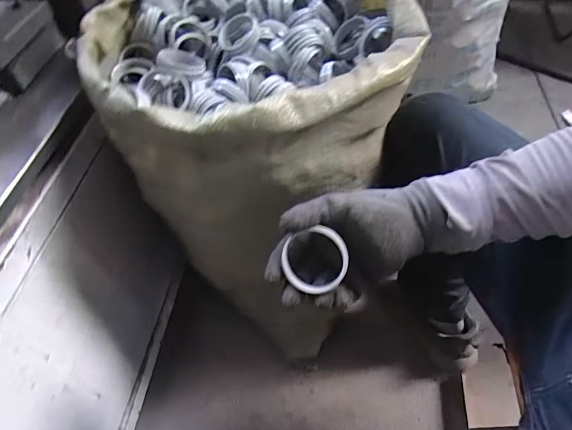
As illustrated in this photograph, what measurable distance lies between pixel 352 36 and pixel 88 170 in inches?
16.12

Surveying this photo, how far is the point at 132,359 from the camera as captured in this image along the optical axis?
0.660 metres

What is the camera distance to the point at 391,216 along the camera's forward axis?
35.7 centimetres

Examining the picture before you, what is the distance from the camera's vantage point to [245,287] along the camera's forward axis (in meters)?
0.639

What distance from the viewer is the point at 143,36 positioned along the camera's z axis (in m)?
0.563

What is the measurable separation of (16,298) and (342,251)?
1.107 feet

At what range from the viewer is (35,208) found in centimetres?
42.7

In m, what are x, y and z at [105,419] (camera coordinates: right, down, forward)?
(-0.267, 0.301, 0.580)

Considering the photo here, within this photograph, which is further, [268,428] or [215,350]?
[215,350]

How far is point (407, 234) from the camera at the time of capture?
363mm

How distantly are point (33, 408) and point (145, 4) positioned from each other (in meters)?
0.535

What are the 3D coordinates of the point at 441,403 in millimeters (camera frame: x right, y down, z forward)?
(285, 346, 722)

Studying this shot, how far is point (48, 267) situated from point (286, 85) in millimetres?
359

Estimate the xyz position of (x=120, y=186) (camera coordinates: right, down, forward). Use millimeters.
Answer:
(-246, -43, 585)

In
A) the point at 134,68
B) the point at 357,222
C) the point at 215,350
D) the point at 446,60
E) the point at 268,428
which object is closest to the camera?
the point at 357,222

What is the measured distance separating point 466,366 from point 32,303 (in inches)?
27.75

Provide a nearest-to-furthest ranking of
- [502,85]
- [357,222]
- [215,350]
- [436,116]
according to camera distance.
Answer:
1. [357,222]
2. [436,116]
3. [215,350]
4. [502,85]

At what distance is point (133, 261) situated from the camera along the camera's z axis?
62.9cm

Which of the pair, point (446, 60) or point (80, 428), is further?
point (446, 60)

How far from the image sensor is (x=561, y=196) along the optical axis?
1.143 ft

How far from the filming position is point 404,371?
0.771m

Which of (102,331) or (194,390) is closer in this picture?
(102,331)

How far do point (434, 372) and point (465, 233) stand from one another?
49.1cm
